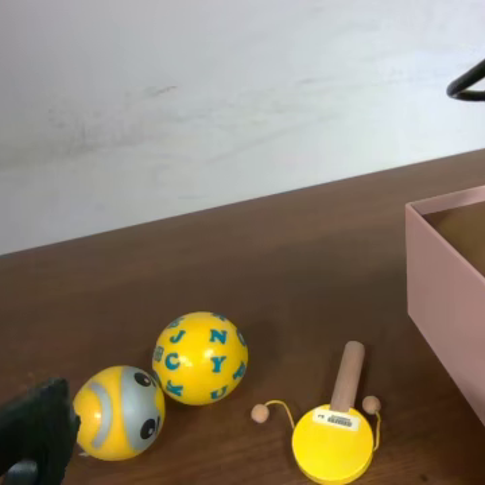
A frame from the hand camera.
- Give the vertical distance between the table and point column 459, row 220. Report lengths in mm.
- 84 millimeters
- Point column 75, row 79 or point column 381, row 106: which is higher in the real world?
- point column 75, row 79
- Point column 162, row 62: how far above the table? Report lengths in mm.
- 198 millimeters
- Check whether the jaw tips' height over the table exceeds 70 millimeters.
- yep
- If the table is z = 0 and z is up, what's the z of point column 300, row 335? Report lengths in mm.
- 0 millimeters
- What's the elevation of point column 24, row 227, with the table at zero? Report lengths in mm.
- 32 millimeters
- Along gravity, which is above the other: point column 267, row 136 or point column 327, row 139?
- point column 267, row 136
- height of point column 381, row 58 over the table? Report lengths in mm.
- 154 millimeters
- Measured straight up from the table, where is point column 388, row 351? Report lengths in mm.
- 0 millimeters
